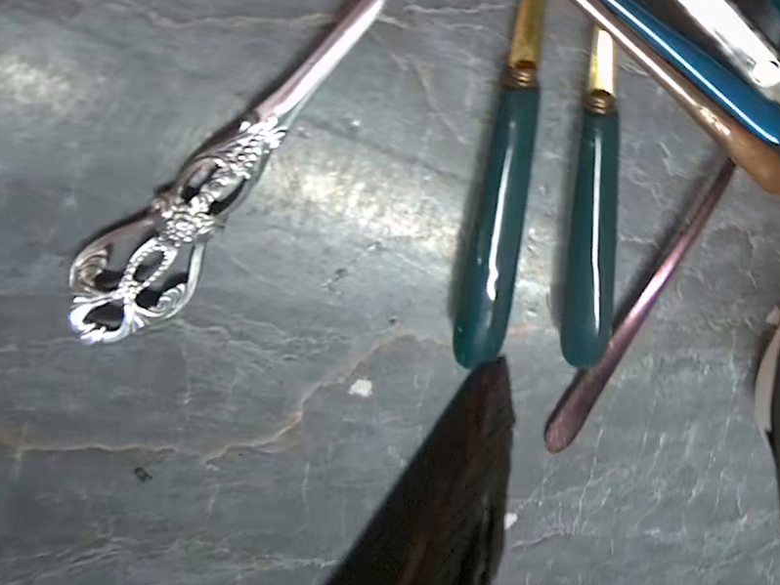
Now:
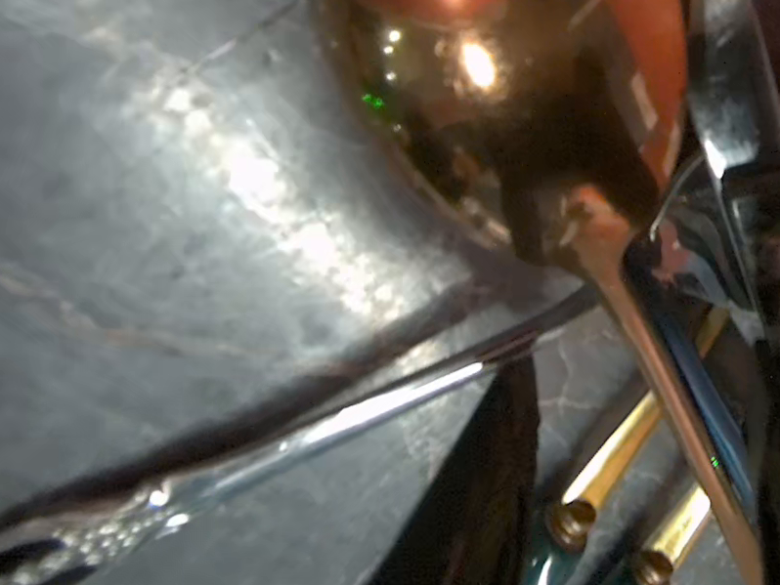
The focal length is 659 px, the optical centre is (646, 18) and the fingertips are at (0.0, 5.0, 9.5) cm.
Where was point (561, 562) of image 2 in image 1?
[524, 97]
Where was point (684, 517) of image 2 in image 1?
[603, 59]
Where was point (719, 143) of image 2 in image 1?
out of view
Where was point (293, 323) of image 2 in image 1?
out of view
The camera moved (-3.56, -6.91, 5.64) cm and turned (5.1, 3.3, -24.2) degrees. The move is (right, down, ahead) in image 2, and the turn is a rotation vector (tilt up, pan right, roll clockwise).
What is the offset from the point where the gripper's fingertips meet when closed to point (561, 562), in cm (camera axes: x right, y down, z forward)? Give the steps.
In image 1: (524, 97)
Lens distortion: small
Without the rotation = (524, 97) rotated by (-5.1, -3.3, 24.2) degrees = (449, 90)
Shift in y = 90 - 562 = -472 px
Pixels from centre = 90 - 18 = 72 px
Depth = (focal length * move down - pixels from centre * move ahead) / shift = (659 * (-6.91) - 72 * 5.64) / (-472) = (-4553.69 - 406.08) / (-472) = -4959.77 / (-472) = 10.5 cm
Right of the camera: about -1.4 cm
Down from the camera: about 8.1 cm
From the fingertips = (right, down, depth) - fingertips = (-1.4, 8.1, 10.5) - (0.0, 5.0, 9.5) = (-1.4, 3.1, 1.0) cm
Is that point where the fingertips would close? no
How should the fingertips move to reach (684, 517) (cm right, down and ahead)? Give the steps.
In image 1: (603, 59)
Lens distortion: small
Without the rotation = (603, 59) rotated by (-5.1, -3.3, 24.2) degrees = (540, 87)
Shift in y = 87 - 517 = -430 px
Pixels from centre = 87 - 18 = 69 px
Depth = (focal length * move down - pixels from centre * move ahead) / shift = (659 * (-6.91) - 69 * 5.64) / (-430) = (-4553.69 - 389.16) / (-430) = -4942.85 / (-430) = 11.5 cm
Right of the camera: about 0.7 cm
Down from the camera: about 8.2 cm
From the fingertips = (right, down, depth) - fingertips = (0.7, 8.2, 11.5) - (0.0, 5.0, 9.5) = (0.7, 3.2, 2.0) cm
Is that point where the fingertips would close? no
